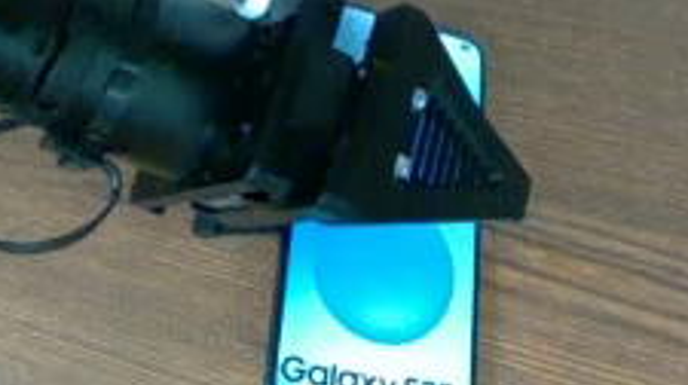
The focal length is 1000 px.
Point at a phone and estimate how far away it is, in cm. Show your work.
Position in the image: (371, 365)
Edge pixels: (273, 320), (474, 329)
Span in pixels = sqrt((474 - 273)^2 + (329 - 320)^2) = 201 px
Real span ≈ 7.4 cm
Depth = focal length * real span / span in pixels = 1000 * 7.4 / 201 = 36.8 cm
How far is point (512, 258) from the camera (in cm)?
37.4
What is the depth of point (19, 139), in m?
0.46
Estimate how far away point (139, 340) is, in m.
0.40
